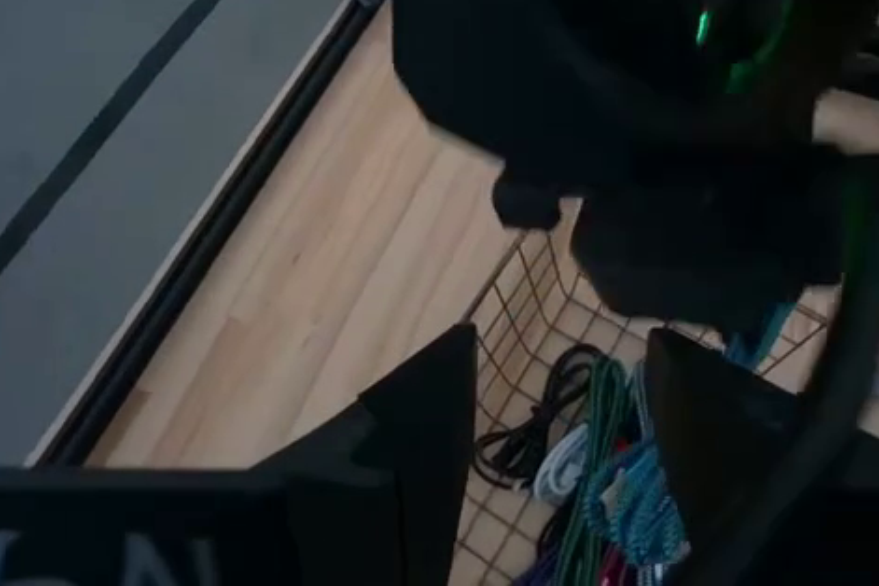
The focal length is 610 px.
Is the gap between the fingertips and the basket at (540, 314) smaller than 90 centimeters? Yep
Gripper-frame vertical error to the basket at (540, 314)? Down: 15.8 centimeters
